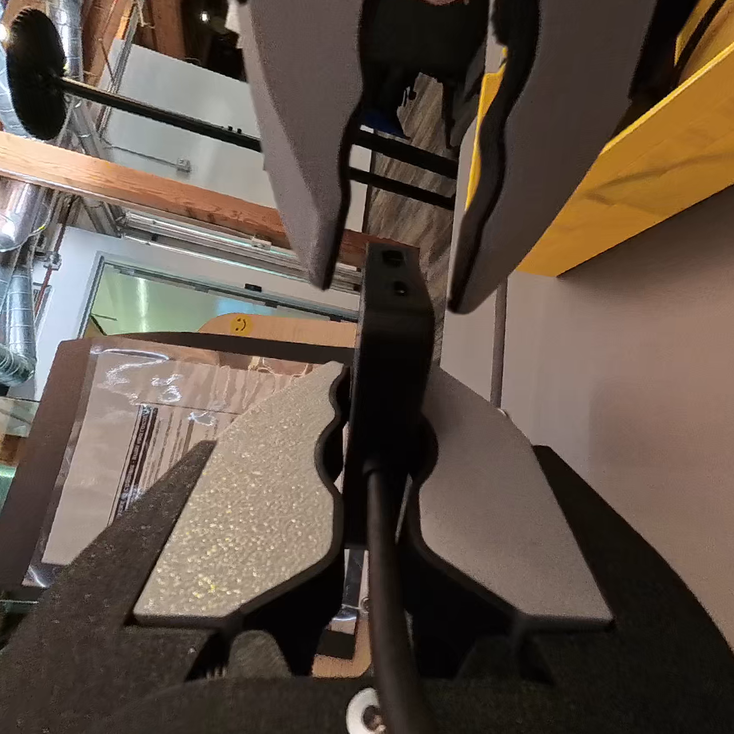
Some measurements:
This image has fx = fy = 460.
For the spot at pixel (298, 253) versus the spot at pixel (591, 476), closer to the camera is the spot at pixel (298, 253).
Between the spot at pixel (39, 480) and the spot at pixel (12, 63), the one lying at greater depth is the spot at pixel (12, 63).
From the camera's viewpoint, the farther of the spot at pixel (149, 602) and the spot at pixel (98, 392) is the spot at pixel (98, 392).
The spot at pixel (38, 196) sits 3.021 m from the camera.
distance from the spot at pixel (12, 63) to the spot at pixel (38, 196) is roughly 1.669 m
